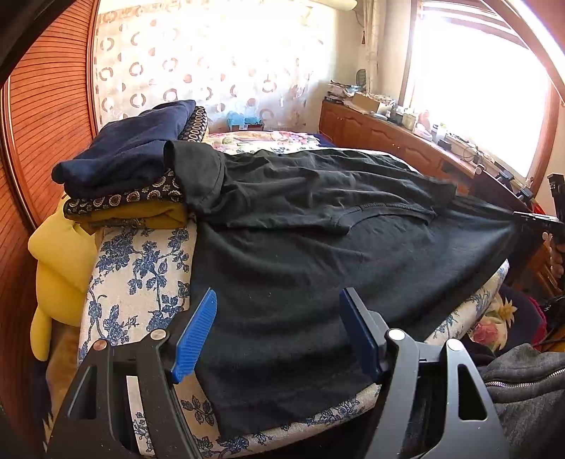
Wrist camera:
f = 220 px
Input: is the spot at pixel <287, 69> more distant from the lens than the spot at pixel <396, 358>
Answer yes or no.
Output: yes
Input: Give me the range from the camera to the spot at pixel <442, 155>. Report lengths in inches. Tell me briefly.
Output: 41.5 inches or so.
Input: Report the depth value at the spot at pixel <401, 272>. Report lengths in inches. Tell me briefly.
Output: Roughly 8.0 inches from the viewpoint.
